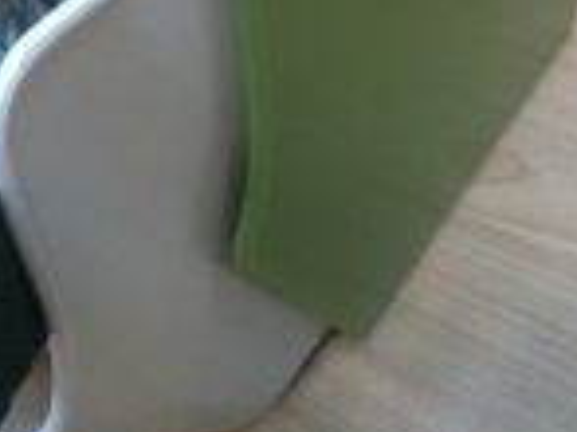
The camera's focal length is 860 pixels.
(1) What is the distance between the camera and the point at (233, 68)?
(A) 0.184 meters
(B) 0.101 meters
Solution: B
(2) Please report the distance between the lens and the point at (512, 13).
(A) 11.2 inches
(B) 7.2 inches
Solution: B
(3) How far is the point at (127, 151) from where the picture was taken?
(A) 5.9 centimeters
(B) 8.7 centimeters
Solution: B
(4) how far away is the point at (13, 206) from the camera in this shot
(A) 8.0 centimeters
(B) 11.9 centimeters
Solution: A
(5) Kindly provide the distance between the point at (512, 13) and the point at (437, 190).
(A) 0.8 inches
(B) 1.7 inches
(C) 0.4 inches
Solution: B
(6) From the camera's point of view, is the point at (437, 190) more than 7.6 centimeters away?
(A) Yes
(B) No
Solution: A
